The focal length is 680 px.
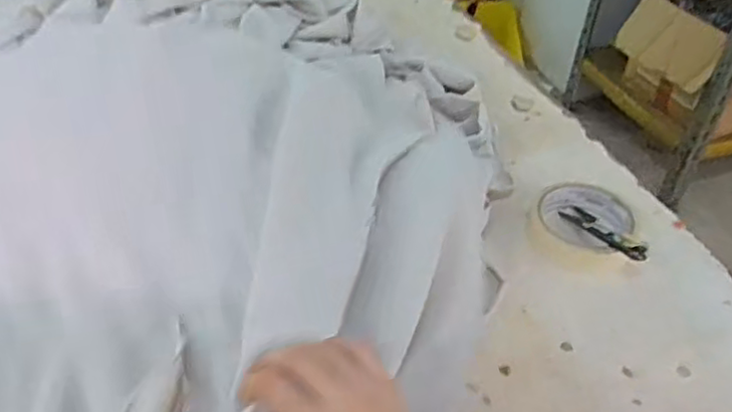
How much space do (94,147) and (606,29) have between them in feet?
5.12

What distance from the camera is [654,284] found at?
21.68 inches

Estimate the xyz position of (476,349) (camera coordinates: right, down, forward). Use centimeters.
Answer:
(8.0, 10.4, 49.4)

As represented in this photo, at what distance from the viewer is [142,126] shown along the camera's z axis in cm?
55.6

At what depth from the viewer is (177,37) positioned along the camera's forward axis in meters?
0.61

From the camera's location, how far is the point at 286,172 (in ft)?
1.71

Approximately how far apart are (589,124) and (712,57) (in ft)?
1.59

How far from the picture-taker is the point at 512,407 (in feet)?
1.54

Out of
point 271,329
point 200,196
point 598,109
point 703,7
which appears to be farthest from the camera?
point 598,109

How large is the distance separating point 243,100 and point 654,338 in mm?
370

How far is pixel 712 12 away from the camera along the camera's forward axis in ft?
5.18

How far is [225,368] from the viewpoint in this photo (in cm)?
43.6

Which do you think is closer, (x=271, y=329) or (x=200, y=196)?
(x=271, y=329)

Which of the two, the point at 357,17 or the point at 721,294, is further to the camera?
the point at 357,17

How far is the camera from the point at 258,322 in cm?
45.4

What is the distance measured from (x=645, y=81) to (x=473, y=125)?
4.094 feet

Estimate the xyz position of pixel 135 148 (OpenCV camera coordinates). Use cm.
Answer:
(-18.3, -4.6, 54.4)

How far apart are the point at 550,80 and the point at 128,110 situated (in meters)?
1.73

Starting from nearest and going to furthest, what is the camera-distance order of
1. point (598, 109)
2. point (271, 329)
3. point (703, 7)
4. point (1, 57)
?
1. point (271, 329)
2. point (1, 57)
3. point (703, 7)
4. point (598, 109)

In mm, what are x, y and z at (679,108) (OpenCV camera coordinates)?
(746, -231, 1628)

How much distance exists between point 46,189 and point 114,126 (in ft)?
0.24

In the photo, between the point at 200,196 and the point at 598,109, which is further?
the point at 598,109

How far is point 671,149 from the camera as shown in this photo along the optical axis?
1701 millimetres
